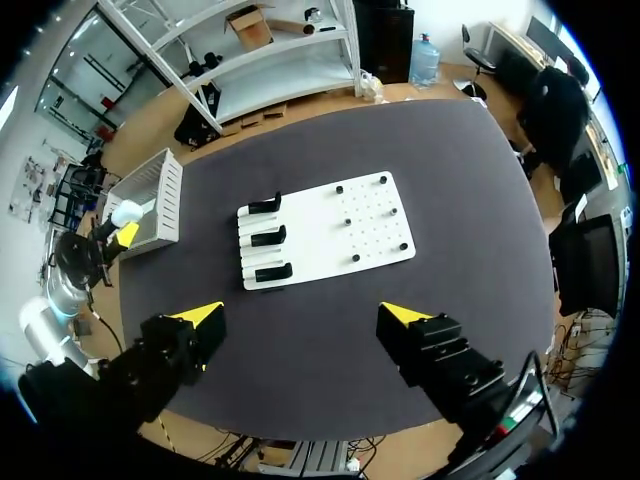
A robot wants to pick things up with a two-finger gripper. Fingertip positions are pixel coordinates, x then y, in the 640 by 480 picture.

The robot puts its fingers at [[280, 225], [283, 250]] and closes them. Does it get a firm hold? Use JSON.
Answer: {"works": true}

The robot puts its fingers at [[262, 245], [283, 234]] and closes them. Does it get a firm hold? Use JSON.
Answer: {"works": false, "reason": "too_narrow"}

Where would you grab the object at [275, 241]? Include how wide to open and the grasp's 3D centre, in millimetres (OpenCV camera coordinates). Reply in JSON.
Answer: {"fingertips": [[271, 228], [274, 252]], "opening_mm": 43, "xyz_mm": [-59, 11, 358]}

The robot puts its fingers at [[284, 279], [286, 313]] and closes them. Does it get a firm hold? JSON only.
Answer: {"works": false, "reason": "finger_hits_object"}

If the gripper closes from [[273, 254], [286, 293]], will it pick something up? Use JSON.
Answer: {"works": true}

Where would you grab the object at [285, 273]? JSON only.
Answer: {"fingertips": [[276, 261], [279, 286]]}

